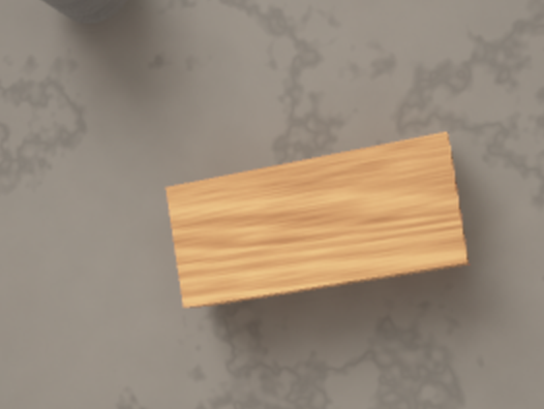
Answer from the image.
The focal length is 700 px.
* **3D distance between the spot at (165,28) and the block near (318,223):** 8 cm.
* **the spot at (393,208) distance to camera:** 18 cm.
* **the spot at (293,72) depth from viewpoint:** 21 cm.
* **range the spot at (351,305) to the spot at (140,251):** 7 cm.
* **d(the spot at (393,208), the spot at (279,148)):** 5 cm.
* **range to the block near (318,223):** 19 cm.
